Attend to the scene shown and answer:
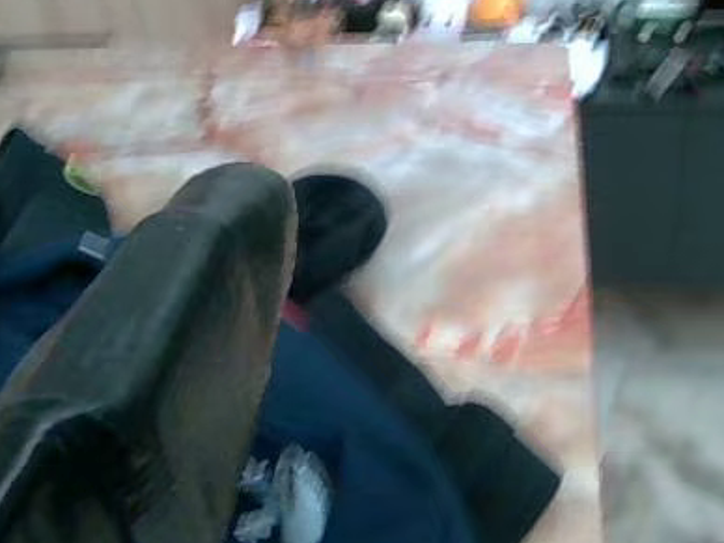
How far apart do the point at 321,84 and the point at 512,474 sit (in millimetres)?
529

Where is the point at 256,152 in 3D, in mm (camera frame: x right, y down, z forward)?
(-81, -92, 573)

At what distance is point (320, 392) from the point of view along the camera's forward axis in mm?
259

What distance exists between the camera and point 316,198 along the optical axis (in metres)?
0.408

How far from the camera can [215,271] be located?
7.4 centimetres

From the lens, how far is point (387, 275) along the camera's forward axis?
0.397m

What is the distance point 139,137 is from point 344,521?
474 mm

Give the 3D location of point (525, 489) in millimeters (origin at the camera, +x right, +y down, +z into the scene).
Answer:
(54, 72, 253)

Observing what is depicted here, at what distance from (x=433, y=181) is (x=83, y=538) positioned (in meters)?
0.443

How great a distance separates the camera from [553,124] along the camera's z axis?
573 millimetres

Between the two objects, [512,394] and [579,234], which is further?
[579,234]

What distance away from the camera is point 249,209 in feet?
0.284

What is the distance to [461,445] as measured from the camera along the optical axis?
0.267 m

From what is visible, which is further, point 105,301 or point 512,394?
point 512,394

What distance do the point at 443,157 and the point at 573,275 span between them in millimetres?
178

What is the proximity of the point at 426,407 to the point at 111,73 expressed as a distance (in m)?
0.667

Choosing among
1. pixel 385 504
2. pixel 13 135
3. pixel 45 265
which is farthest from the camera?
pixel 13 135

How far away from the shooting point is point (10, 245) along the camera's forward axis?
1.120 ft

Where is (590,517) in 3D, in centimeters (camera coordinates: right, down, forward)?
(7.6, 8.2, 25.4)

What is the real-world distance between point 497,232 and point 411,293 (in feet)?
0.260

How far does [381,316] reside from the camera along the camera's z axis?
36.3 cm

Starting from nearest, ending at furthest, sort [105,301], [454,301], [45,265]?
[105,301] → [45,265] → [454,301]

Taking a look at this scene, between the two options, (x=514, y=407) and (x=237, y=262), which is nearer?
(x=237, y=262)
